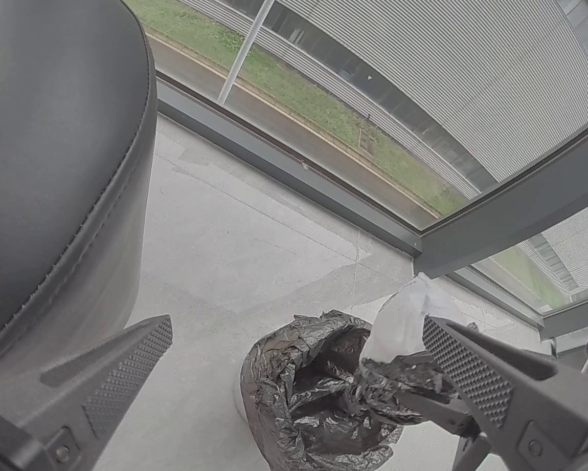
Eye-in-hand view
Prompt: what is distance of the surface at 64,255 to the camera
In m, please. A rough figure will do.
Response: The camera is 0.08 meters from the surface at 64,255.

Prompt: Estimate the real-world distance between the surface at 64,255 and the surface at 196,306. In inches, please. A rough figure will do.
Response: About 18 inches.

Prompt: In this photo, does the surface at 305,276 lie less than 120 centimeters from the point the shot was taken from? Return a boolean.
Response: True

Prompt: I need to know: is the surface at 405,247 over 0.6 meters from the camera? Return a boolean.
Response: True

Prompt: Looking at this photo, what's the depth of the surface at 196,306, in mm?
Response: Estimated at 493 millimeters.

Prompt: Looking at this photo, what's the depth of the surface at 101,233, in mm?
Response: 96 millimeters or so.

